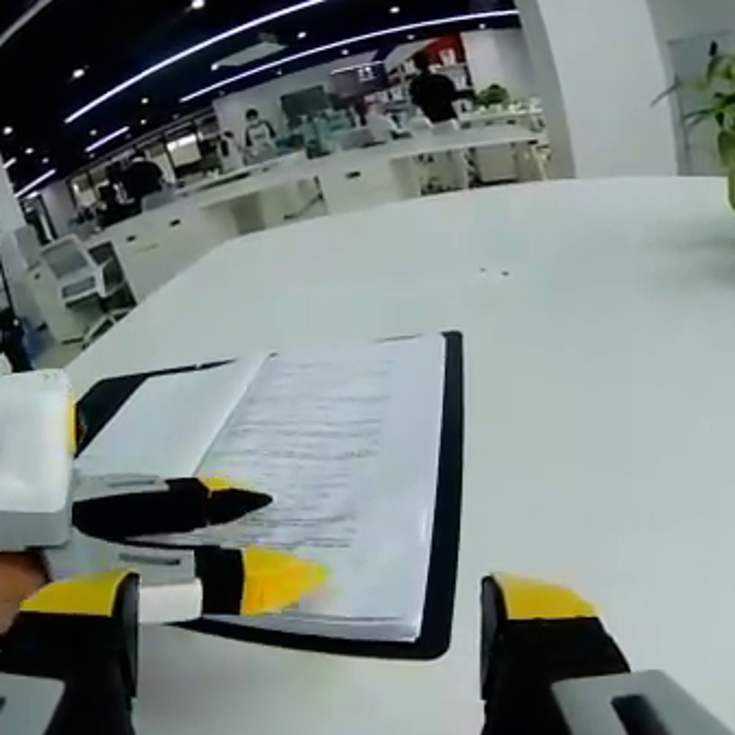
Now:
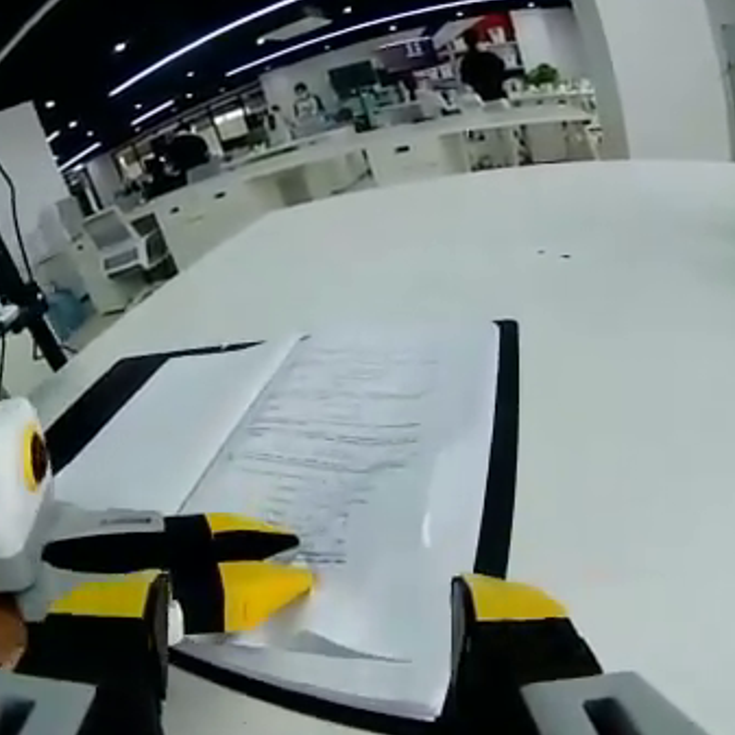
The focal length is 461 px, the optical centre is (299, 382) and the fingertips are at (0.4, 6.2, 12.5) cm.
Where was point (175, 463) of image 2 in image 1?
[168, 462]
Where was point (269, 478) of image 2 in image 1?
[253, 469]
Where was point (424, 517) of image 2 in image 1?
[387, 498]
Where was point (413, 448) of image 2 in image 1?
[378, 440]
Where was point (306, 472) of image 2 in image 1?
[286, 462]
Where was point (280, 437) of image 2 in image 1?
[260, 436]
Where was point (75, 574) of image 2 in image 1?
[96, 541]
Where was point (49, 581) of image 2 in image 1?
[77, 543]
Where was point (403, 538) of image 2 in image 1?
[373, 514]
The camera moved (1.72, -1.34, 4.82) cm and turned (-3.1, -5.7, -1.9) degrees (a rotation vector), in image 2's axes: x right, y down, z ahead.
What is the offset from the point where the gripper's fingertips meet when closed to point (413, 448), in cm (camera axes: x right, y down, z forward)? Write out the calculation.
Same point in image 1: (378, 440)
Lens distortion: small
Without the rotation = (378, 440) rotated by (3.1, 5.7, 1.9) degrees = (424, 419)
Parallax in y = 419 - 448 = -29 px
Pixels from centre = 419 - 382 = 37 px
Depth = (focal length * move down - pixels from centre * move ahead) / parallax = (461 * (-1.34) - 37 * 4.82) / (-29) = (-617.74 - 178.34) / (-29) = -796.08 / (-29) = 27.5 cm
Right of the camera: about 7.0 cm
Down from the camera: about 4.0 cm
From the fingertips = (right, down, depth) - fingertips = (7.0, 4.0, 27.5) - (0.4, 6.2, 12.5) = (6.6, -2.2, 15.0) cm
Is that point where the fingertips would close? no
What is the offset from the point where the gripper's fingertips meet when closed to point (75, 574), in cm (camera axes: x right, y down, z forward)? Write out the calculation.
Same point in image 1: (96, 541)
Lens distortion: too large to triangulate
Depth: about 17.6 cm
Right of the camera: about -10.0 cm
Down from the camera: about 8.6 cm
From the fingertips = (right, down, depth) - fingertips = (-10.0, 8.6, 17.6) - (0.4, 6.2, 12.5) = (-10.4, 2.4, 5.1) cm
Is that point where the fingertips would close? no
